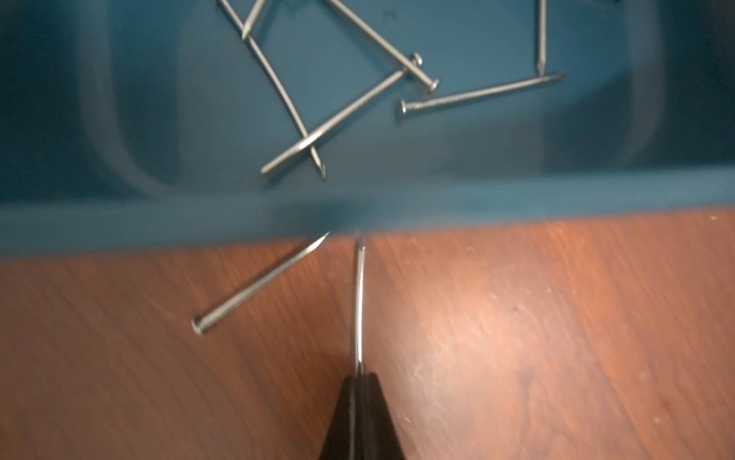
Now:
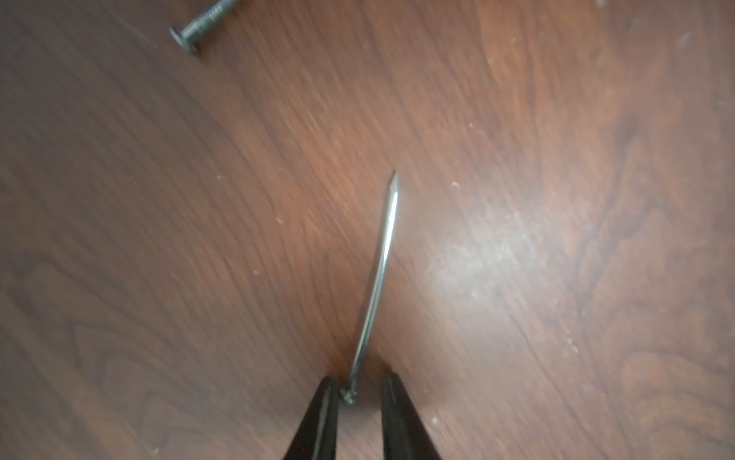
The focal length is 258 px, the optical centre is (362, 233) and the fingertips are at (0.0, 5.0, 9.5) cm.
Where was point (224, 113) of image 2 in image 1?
[221, 367]
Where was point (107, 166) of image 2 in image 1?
[107, 411]
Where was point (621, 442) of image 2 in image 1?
out of view
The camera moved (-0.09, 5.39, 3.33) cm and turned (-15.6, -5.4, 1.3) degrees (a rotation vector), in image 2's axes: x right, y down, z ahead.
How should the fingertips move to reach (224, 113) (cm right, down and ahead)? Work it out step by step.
Match in image 1: (221, 367)
Lens distortion: small, but non-square pixels can throw off triangulation
Depth ≈ 7.7 cm
Right of the camera ≈ -4.2 cm
Down from the camera ≈ -3.4 cm
From the fingertips = (right, down, depth) − fingertips = (-4.2, -3.4, 7.7) − (0.0, 5.0, 9.5) = (-4.2, -8.4, -1.8) cm
Between the fingers? no
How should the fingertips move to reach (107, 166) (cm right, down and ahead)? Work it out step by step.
Match in image 1: (107, 411)
Lens distortion: small, but non-square pixels can throw off triangulation
Depth ≈ 8.1 cm
Right of the camera = (x − centre x) × depth / focal length = (107 − 362) × 8.1 / 258 = -8.0 cm
Down from the camera = (y − centre y) × depth / focal length = (166 − 233) × 8.1 / 258 = -2.1 cm
From the fingertips = (right, down, depth) − fingertips = (-8.0, -2.1, 8.1) − (0.0, 5.0, 9.5) = (-8.0, -7.1, -1.4) cm
Between the fingers? no
